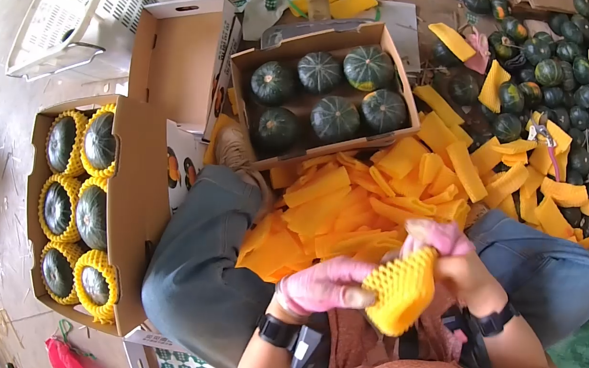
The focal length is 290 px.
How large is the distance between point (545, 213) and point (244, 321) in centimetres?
73.8

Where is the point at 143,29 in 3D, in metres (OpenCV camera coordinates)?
(-0.424, -0.434, 0.648)

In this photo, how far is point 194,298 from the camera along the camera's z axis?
13.34 inches

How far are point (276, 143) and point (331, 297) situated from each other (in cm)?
36.1

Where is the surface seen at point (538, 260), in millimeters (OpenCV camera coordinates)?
(406, 118, 348)

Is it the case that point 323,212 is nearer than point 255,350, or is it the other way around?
point 255,350

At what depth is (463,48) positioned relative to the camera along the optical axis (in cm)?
60.2

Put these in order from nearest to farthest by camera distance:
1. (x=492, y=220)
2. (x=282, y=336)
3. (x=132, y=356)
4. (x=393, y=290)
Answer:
1. (x=393, y=290)
2. (x=282, y=336)
3. (x=492, y=220)
4. (x=132, y=356)

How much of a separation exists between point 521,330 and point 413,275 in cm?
17.6

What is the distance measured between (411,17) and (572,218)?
28.79 inches

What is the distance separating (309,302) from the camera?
0.310 m

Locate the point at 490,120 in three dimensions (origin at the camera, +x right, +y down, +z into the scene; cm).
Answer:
(50.4, -18.2, 62.6)

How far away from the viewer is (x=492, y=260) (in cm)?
48.3

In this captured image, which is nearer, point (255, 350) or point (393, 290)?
point (393, 290)

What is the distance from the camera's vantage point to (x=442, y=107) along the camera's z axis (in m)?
0.632

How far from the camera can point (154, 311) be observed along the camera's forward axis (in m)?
0.330

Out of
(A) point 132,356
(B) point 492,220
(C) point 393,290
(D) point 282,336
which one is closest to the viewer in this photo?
(C) point 393,290

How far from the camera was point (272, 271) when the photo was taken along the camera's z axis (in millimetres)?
614

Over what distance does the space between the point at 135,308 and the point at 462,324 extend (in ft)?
1.529

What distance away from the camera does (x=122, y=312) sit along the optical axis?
336 mm

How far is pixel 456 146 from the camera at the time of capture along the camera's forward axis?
1.899 feet

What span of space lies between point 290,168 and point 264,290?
13.97 inches

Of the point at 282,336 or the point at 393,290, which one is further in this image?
the point at 282,336
